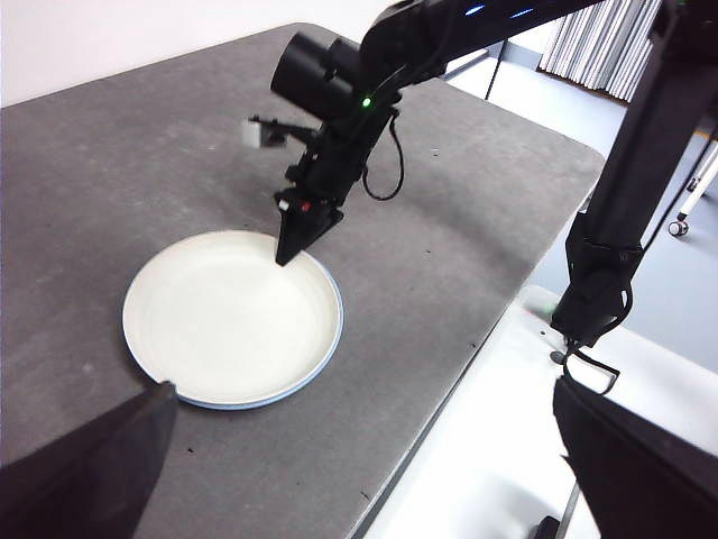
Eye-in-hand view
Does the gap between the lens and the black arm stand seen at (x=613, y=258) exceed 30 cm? Yes
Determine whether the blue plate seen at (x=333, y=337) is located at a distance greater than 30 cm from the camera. Yes
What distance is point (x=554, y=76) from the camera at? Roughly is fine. 344 cm
